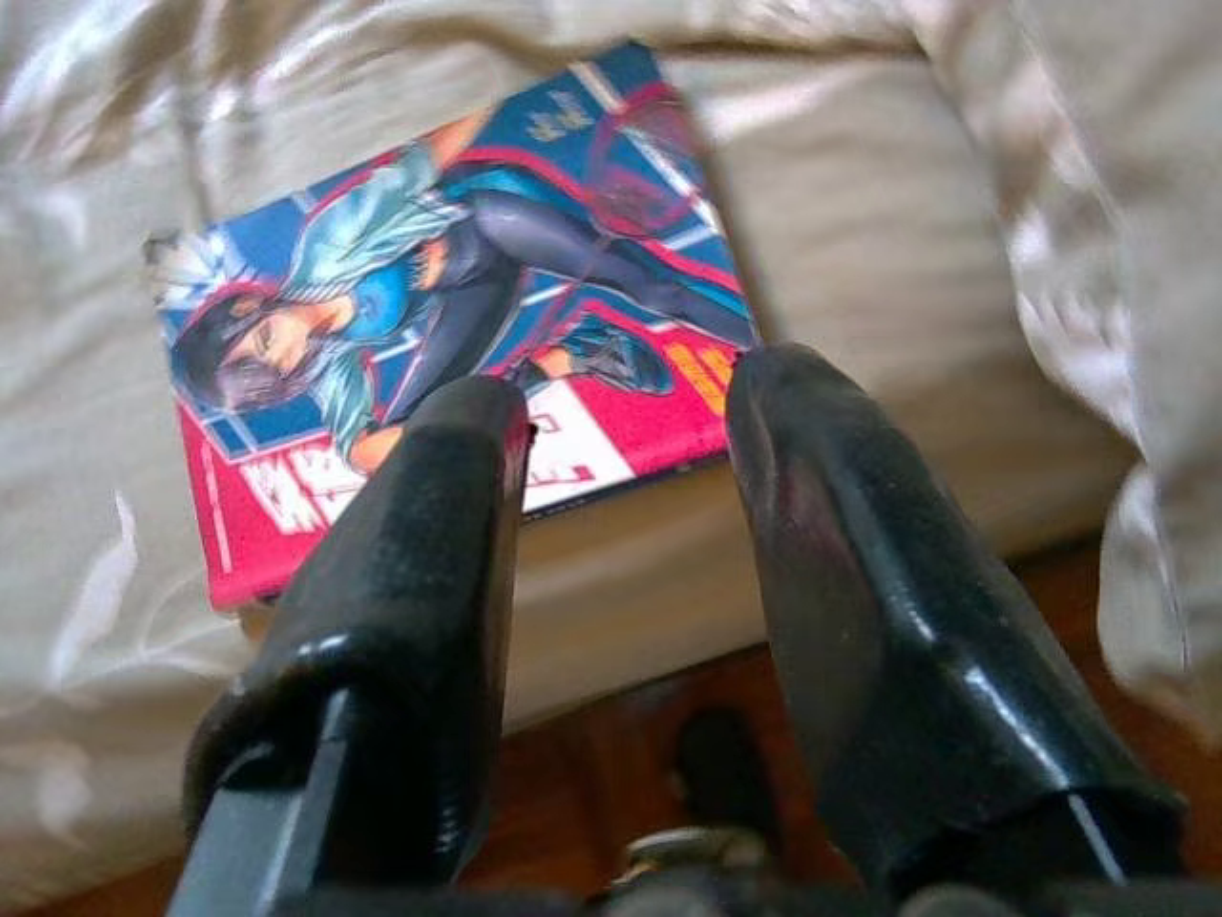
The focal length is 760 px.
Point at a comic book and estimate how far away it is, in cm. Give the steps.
Pixel: (537, 243)
Opposite edges: (181, 412), (723, 233)
Span in the image = √((723 - 181)² + (412 - 233)²) = 571 px
Actual span ≈ 20.9 cm
Depth = focal length · actual span / span in the image = 760 · 20.9 / 571 = 27.8 cm
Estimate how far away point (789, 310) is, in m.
0.247
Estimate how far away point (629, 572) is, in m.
0.254
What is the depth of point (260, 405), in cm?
28.1
